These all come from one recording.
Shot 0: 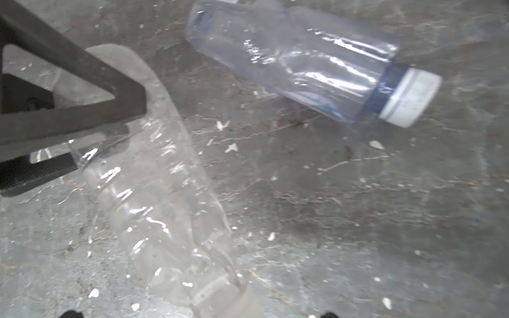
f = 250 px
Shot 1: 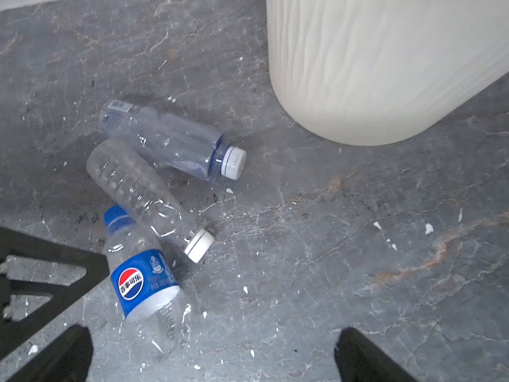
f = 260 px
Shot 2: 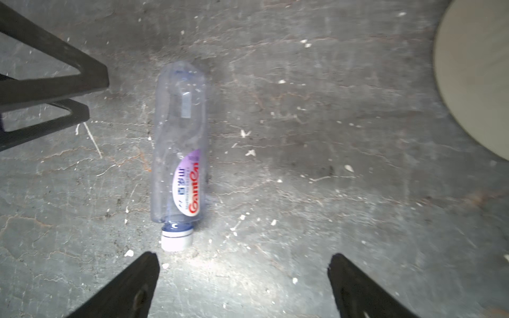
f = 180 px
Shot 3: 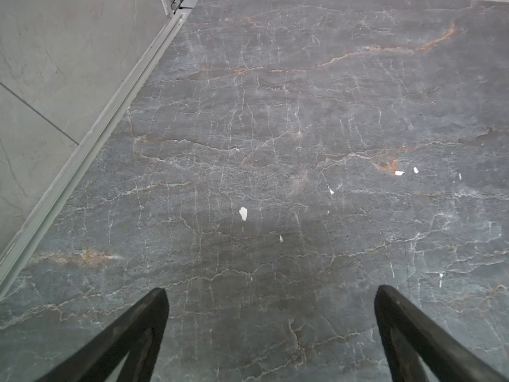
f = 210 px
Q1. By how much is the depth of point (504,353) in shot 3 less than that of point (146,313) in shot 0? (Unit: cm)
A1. 9 centimeters

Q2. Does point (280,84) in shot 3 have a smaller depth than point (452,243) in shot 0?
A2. No

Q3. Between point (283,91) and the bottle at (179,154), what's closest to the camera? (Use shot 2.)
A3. The bottle at (179,154)

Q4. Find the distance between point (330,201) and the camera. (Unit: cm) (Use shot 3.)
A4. 16 centimeters

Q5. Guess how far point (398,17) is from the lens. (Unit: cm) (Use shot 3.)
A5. 25 centimeters

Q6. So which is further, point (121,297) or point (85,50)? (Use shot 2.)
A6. Point (85,50)

